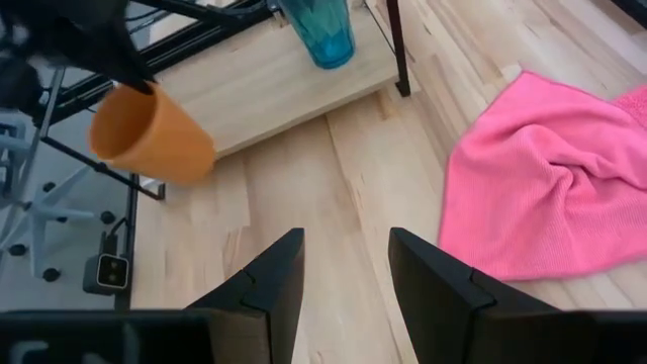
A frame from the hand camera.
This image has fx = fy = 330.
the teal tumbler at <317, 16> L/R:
left
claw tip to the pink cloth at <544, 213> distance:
28.4 cm
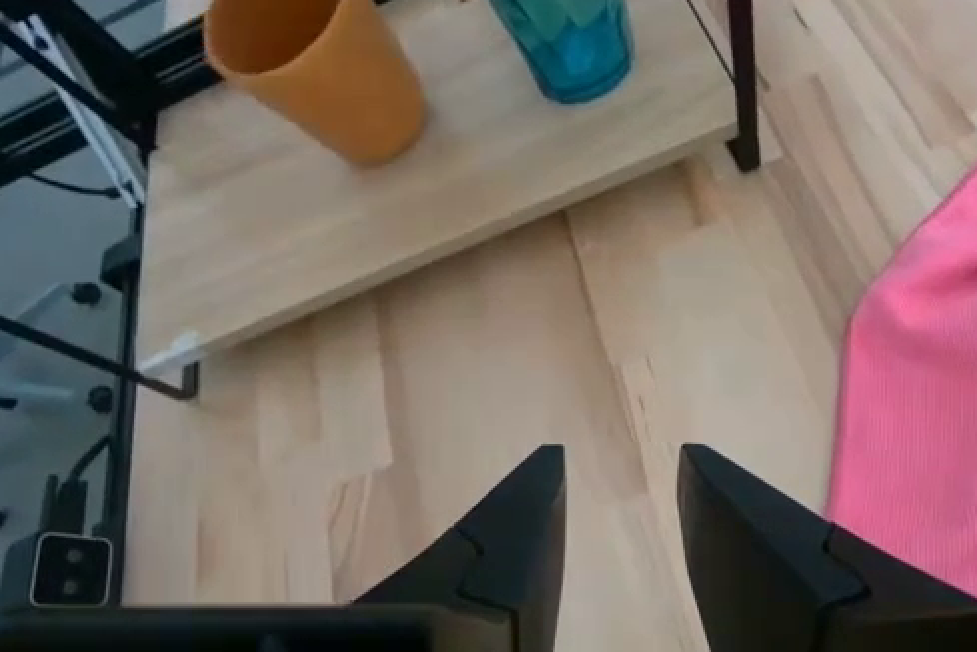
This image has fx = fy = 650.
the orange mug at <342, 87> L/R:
left
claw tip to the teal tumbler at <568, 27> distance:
29.8 cm
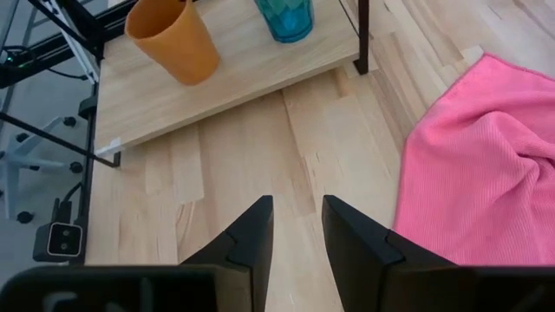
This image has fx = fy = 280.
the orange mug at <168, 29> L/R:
left
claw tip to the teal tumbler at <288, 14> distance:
30.3 cm
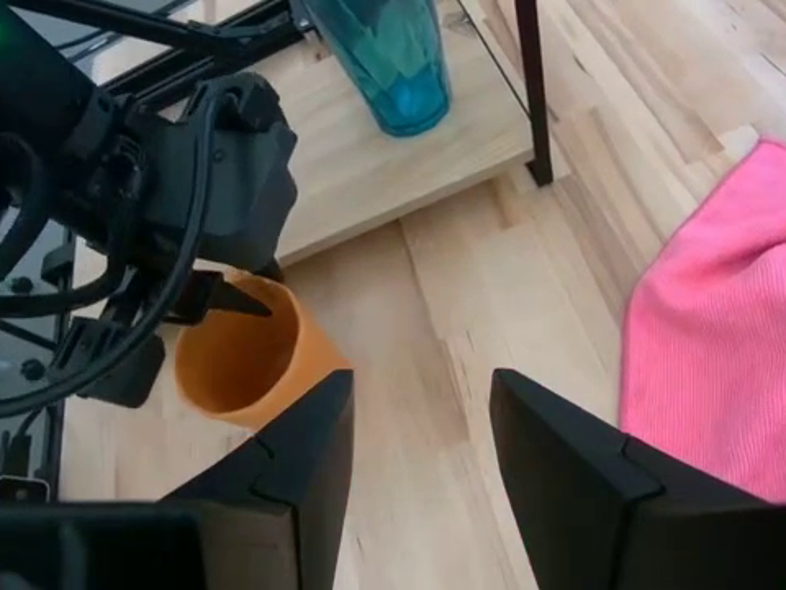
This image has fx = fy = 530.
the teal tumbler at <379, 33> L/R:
left
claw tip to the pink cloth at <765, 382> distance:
25.6 cm
